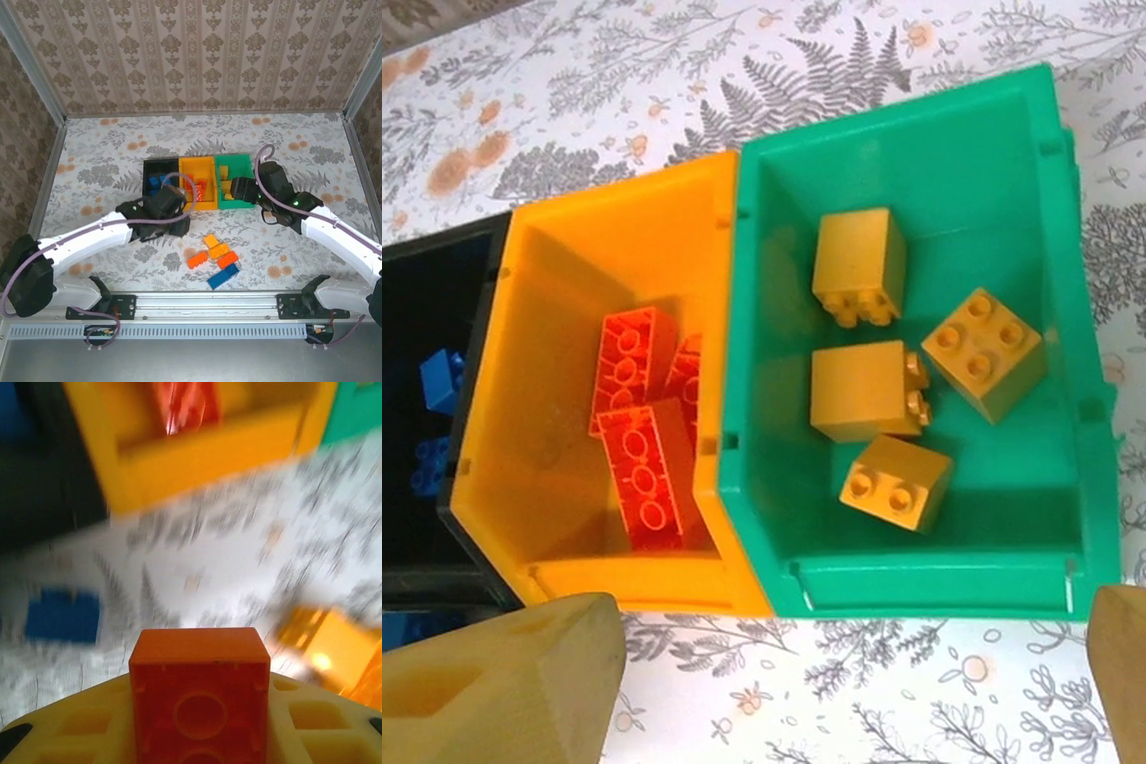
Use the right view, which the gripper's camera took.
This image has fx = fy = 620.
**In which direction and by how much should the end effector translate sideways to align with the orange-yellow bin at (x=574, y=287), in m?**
left by 0.134

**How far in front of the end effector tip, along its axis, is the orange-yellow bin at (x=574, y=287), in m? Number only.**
0.226

